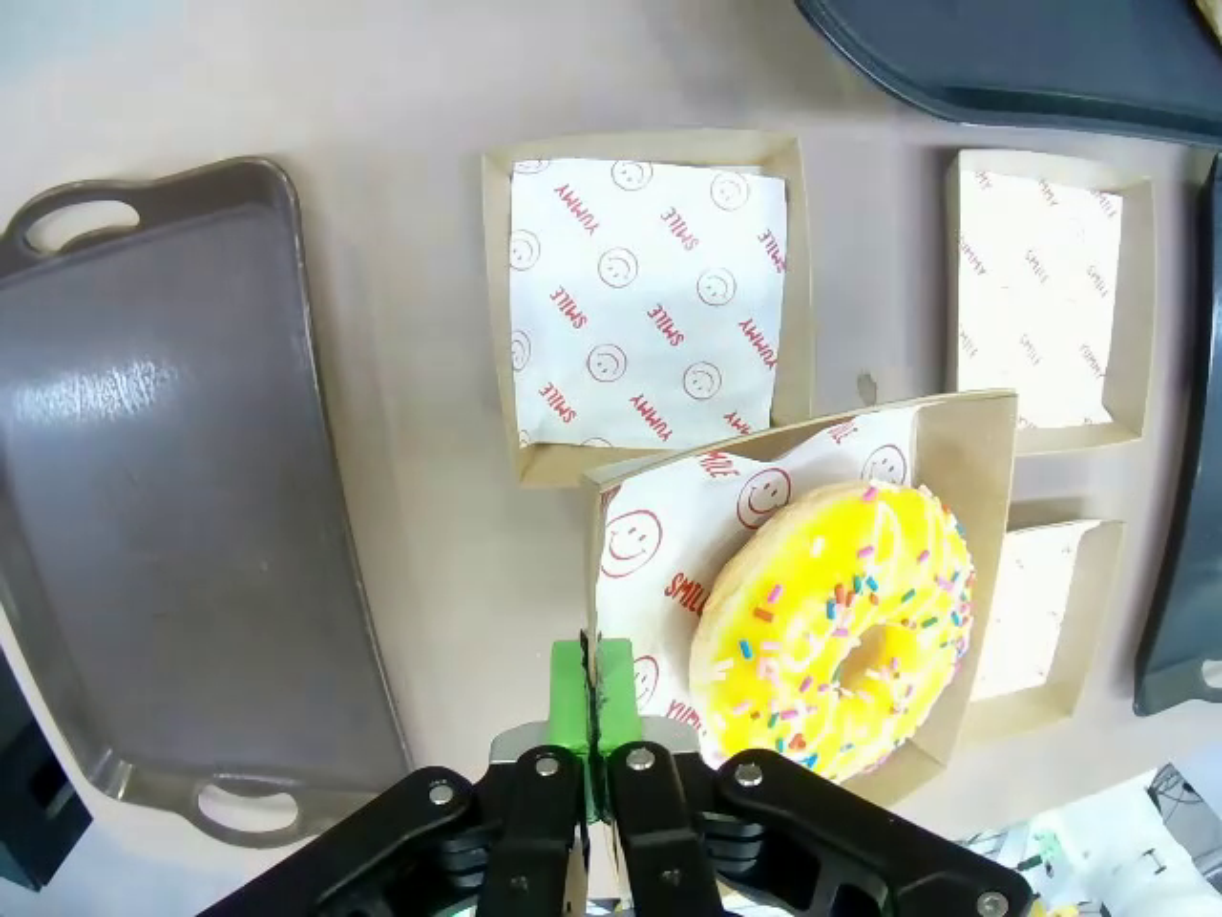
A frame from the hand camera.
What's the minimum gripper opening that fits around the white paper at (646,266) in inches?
4.8
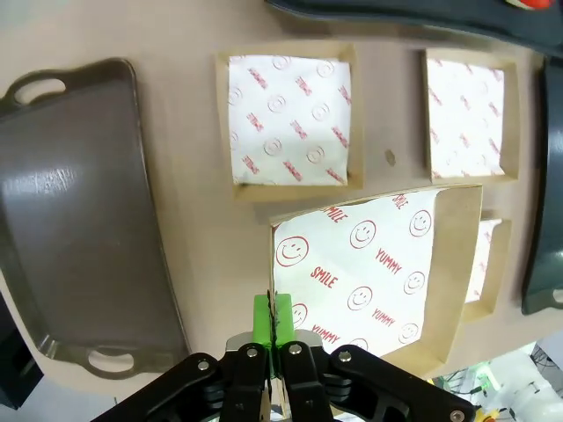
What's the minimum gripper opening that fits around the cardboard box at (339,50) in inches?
5.7
